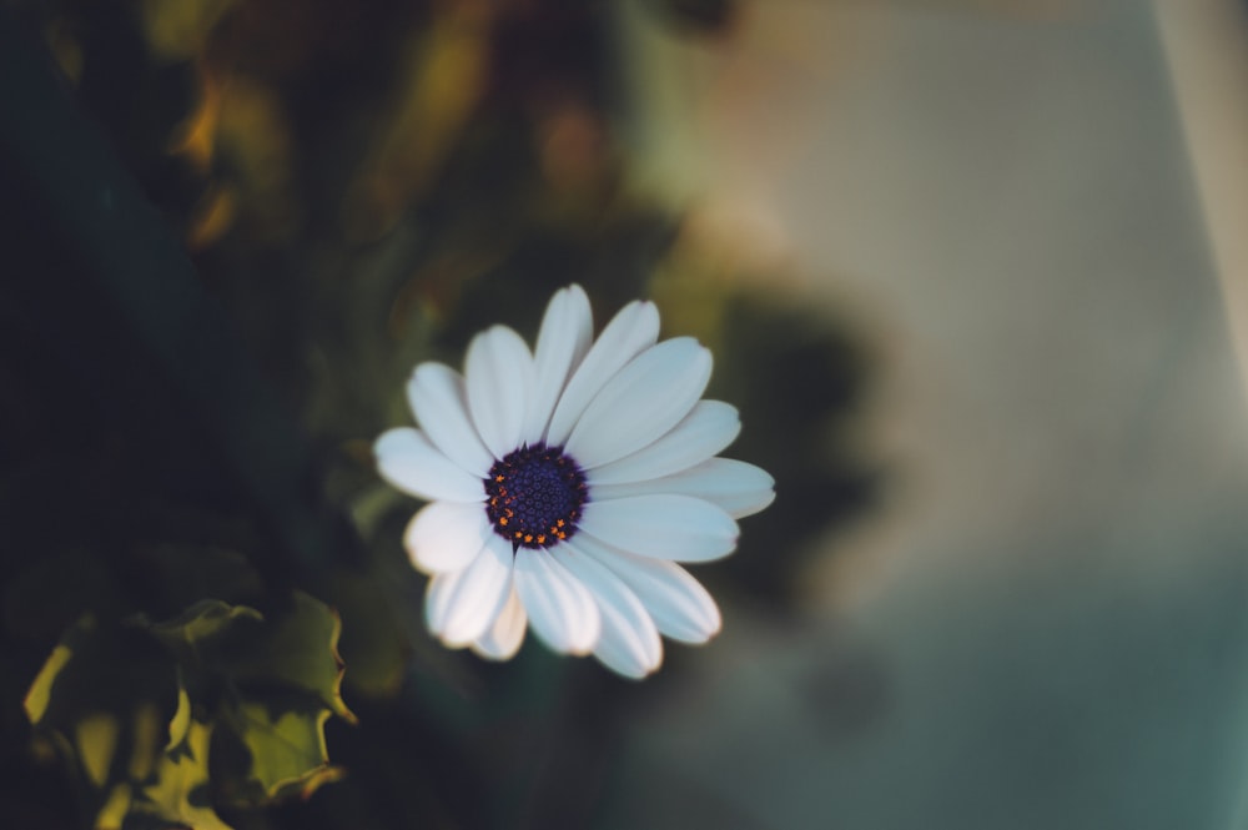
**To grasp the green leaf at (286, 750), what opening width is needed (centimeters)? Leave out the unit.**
1.7

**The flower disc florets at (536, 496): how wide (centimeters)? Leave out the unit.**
1.5

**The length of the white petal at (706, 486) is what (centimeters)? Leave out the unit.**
2.5

